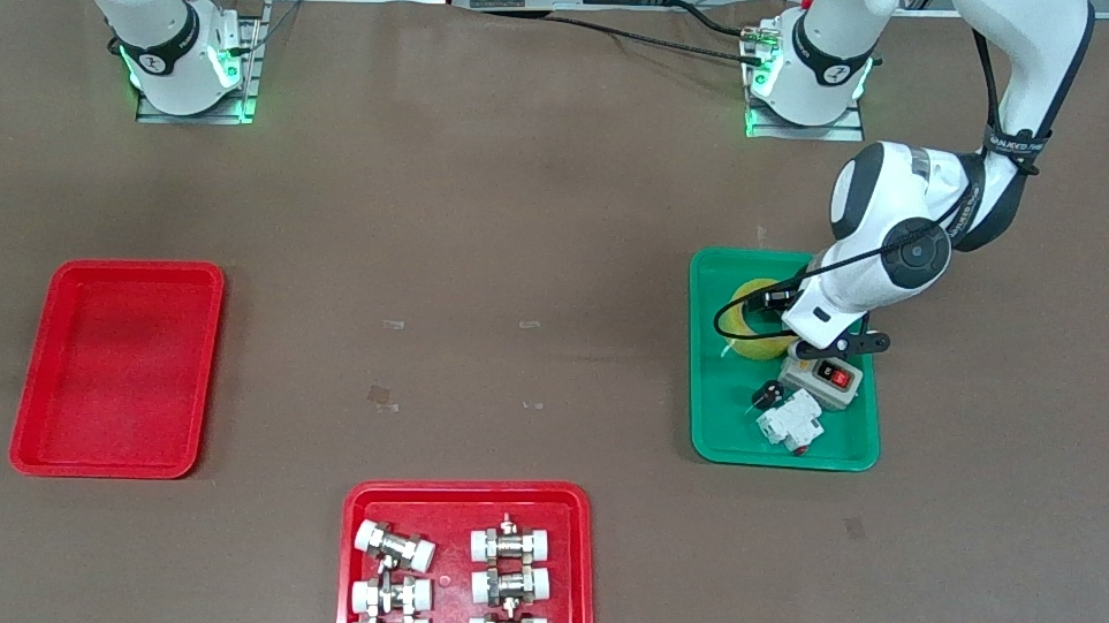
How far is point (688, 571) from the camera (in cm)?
102.9
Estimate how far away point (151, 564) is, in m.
1.031
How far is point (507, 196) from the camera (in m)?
1.219
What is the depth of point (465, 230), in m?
1.201
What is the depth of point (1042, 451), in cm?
107.9
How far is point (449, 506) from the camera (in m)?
1.055
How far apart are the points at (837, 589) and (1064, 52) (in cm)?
67.3
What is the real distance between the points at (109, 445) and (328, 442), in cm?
31.5
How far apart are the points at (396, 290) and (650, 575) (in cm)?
56.2
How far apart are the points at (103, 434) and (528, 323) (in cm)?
64.3
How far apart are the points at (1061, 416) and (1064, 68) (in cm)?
60.9
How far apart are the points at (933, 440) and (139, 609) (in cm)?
113.7
